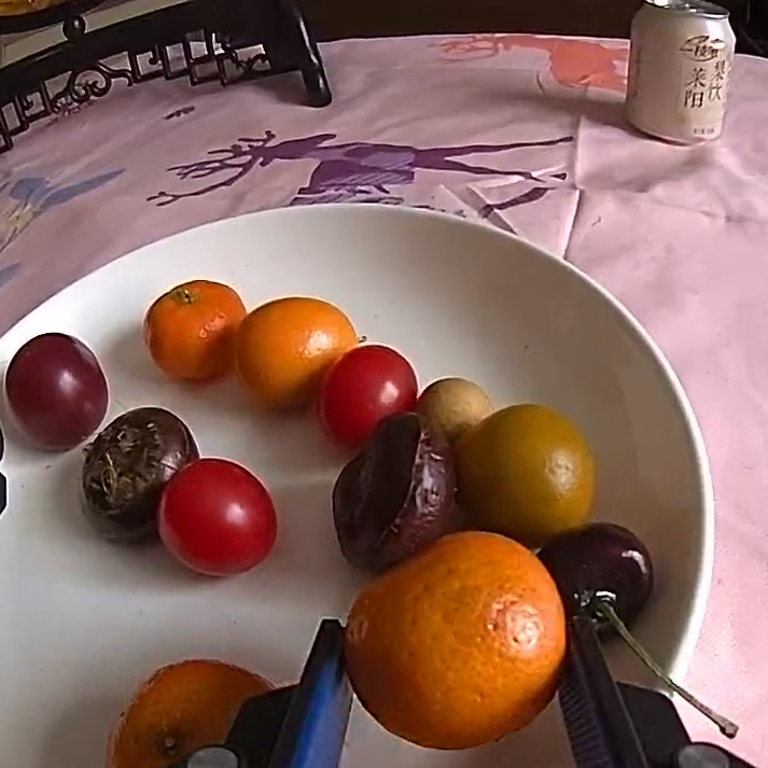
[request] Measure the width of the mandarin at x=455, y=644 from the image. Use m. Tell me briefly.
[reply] The mandarin at x=455, y=644: about 0.039 m.
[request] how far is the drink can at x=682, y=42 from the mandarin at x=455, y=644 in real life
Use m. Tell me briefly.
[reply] Estimated: 0.372 m.
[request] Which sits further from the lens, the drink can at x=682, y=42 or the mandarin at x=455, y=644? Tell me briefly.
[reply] The drink can is more distant.
